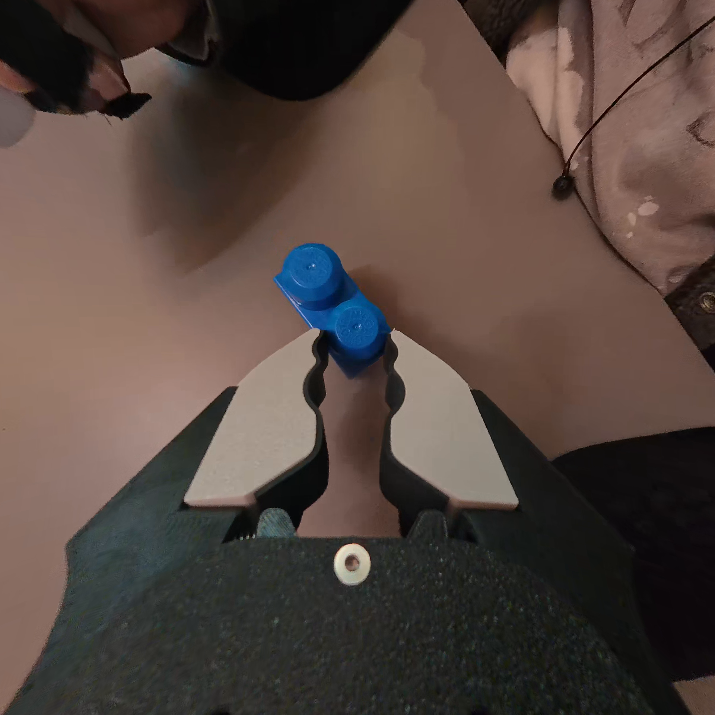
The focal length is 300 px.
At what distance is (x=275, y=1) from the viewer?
0.190 meters

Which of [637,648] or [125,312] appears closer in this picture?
[637,648]

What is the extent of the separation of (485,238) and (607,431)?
0.150 metres

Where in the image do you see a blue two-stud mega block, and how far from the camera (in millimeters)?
(329, 298), 135 millimeters

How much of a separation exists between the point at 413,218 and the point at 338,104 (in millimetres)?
98

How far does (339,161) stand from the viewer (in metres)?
0.207

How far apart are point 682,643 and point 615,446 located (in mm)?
105

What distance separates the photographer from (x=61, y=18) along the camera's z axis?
116mm

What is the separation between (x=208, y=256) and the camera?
19.6 centimetres

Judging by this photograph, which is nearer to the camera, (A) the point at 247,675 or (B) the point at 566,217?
(A) the point at 247,675

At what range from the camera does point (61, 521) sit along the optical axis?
0.570ft

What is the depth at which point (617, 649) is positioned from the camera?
4.4 centimetres

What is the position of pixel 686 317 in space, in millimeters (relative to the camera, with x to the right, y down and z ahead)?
(219, -27, 200)

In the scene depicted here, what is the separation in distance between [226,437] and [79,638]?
0.127 feet

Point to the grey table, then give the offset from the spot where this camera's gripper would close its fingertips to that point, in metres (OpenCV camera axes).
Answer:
(116, 348), offset (-0.149, 0.004, 0.043)

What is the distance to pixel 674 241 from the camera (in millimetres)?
189

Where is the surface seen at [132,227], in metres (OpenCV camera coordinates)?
(-0.146, -0.084, 0.195)

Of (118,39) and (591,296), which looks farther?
(591,296)

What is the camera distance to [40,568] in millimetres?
170
